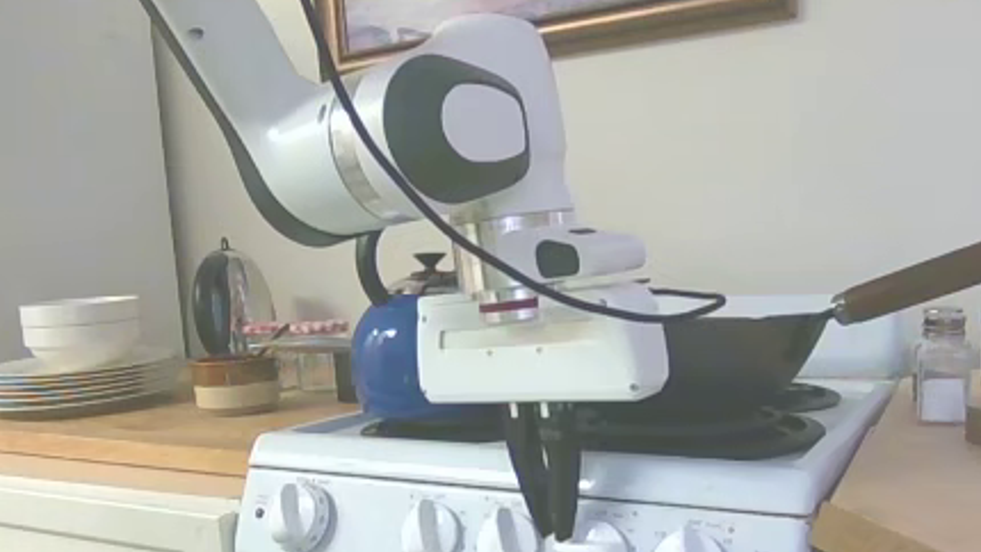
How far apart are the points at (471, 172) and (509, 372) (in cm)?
15.9
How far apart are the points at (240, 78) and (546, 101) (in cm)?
18.8
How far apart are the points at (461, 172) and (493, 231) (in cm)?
7.6
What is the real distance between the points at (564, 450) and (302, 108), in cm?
27.7
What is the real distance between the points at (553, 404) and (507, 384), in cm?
3.6
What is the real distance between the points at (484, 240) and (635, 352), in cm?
12.2
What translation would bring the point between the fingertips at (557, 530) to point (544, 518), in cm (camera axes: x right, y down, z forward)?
-1.0, -0.9, -0.7
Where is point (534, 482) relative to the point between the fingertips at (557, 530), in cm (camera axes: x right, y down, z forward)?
-1.6, -3.5, -0.9
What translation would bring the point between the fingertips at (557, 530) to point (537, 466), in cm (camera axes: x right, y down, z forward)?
-1.5, -4.6, -1.1
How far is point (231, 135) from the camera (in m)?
0.56
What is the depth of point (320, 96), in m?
0.53
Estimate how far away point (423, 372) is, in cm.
67.3
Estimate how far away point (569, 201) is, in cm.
59.8
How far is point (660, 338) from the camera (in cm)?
57.1
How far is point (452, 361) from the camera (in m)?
0.65
